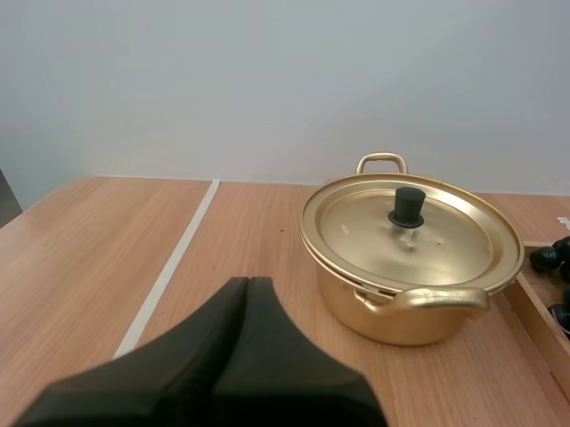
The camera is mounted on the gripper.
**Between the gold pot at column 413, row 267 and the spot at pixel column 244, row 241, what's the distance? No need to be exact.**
198 millimetres

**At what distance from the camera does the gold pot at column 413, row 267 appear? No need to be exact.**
236 millimetres

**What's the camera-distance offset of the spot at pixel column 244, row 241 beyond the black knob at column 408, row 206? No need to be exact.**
118 millimetres

